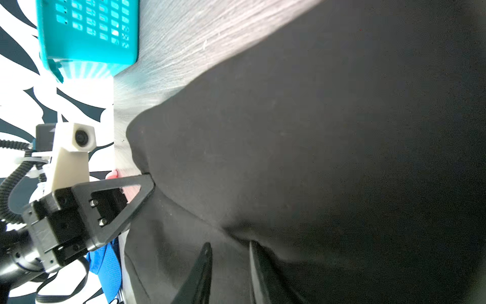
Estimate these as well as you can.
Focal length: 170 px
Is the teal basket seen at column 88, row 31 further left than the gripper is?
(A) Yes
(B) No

(A)

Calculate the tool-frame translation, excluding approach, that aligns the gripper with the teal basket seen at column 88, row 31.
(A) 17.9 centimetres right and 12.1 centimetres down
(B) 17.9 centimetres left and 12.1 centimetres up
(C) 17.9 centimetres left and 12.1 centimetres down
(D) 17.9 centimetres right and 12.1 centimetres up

(B)

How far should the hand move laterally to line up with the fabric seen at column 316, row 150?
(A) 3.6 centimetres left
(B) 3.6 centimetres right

(B)

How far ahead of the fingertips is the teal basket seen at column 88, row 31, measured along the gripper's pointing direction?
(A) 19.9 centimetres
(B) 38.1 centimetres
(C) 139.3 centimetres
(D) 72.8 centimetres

(A)

